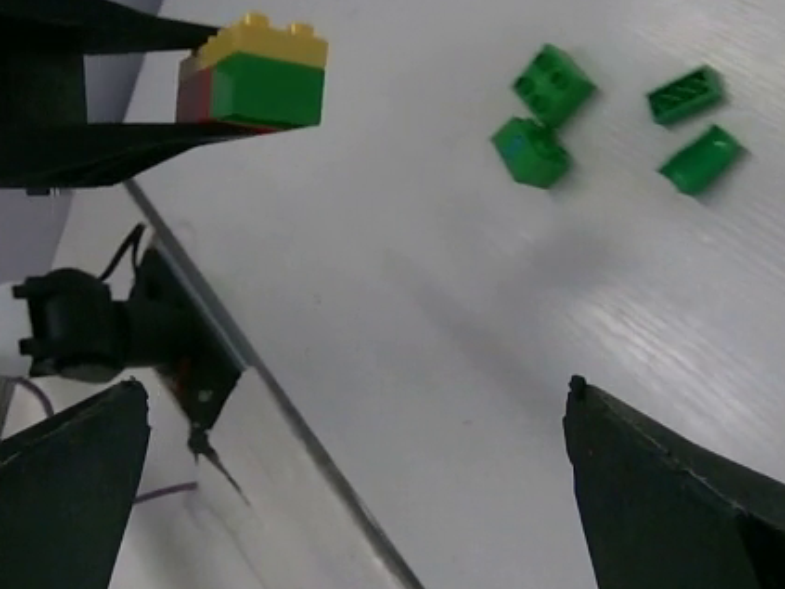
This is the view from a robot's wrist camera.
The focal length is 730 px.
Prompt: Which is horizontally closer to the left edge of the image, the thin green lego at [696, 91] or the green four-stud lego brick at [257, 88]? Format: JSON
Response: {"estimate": "the green four-stud lego brick"}

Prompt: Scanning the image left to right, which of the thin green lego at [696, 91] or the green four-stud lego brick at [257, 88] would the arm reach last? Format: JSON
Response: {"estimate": "the thin green lego"}

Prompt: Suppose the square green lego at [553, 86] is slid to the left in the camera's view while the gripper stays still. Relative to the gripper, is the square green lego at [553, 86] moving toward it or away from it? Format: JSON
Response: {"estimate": "toward it"}

